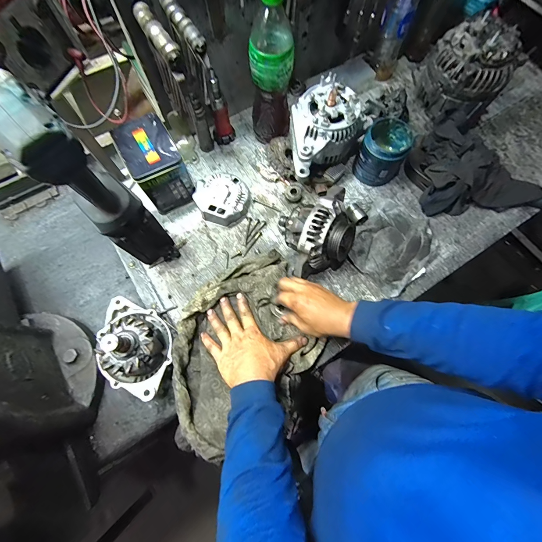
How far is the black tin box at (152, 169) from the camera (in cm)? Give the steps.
Endpoints: (131, 119), (180, 207)
Real size ≈ 19.7 cm
Apparent size = √((180 − 131)² + (207 − 119)²) = 101 px
Focal length ≈ 270 px
Distance from the camera = focal length × real size / apparent size = 270 × 19.7 / 101 = 52.7 cm
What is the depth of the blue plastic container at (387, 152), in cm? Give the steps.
Endpoints: (400, 120), (365, 184)
Real size ≈ 15.4 cm
Apparent size = √((400 − 365)² + (184 − 120)²) = 73 px
Distance from the camera = focal length × real size / apparent size = 270 × 15.4 / 73 = 57.0 cm
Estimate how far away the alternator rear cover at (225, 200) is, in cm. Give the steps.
Endpoints: (192, 197), (251, 197)
Real size ≈ 12.4 cm
Apparent size = 251 − 192 = 59 px
Distance from the camera = focal length × real size / apparent size = 270 × 12.4 / 59 = 56.7 cm
